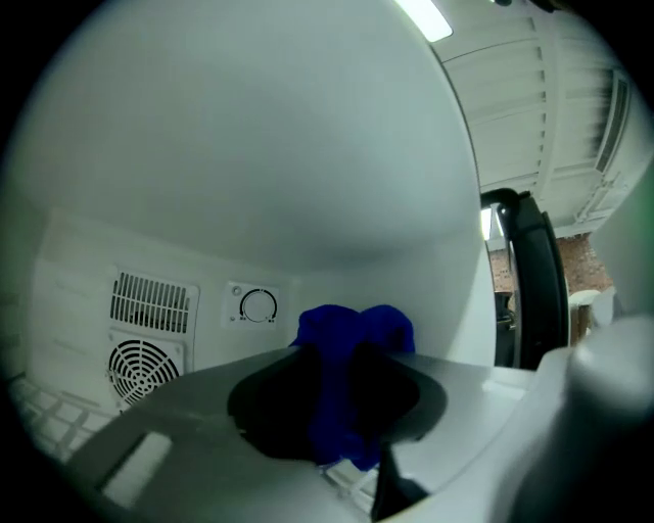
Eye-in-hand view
### From this vantage point, how far off is point 331,122?
A: 4.0 cm
B: 10.2 cm
C: 6.4 cm
A

### Give me the depth of the round dial at 258,305.
A: 17.1 cm
B: 24.0 cm
A

### What's the distance to point 325,350 from the camera position?
A: 20.5 cm
B: 44.6 cm
C: 9.5 cm
C

### How far away from the viewer does point 270,272 sit?
A: 56.2 cm
B: 18.0 cm
C: 31.9 cm
B

